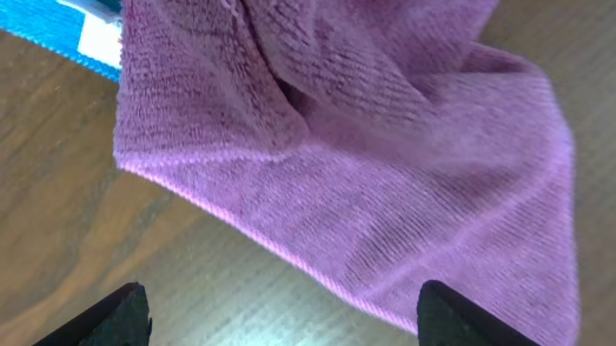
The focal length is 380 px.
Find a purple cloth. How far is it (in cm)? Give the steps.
Pixel: (253, 124)
Edge pixels: (117, 158), (571, 158)
Span in the image = 571 - 117 = 454 px
True span ~ 16.2 cm
Distance from the camera = focal length * true span / span in the image = 380 * 16.2 / 454 = 13.6 cm
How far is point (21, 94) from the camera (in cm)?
16.2
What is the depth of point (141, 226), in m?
0.164
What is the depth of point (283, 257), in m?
0.159
